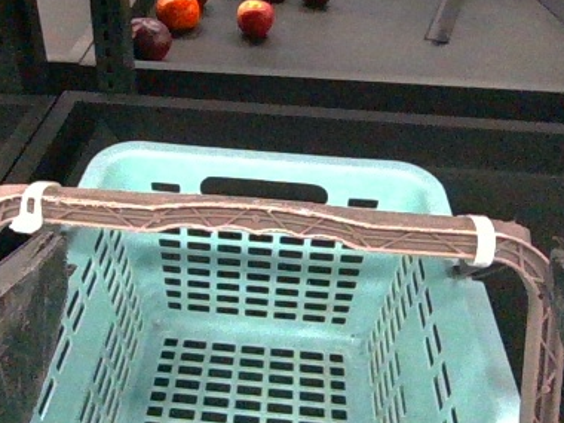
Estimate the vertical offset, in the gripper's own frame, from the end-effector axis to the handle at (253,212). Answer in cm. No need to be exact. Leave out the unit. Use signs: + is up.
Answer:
-10
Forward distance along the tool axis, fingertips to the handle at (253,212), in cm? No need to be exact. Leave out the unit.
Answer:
14
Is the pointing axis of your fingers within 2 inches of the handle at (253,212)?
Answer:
Nope.
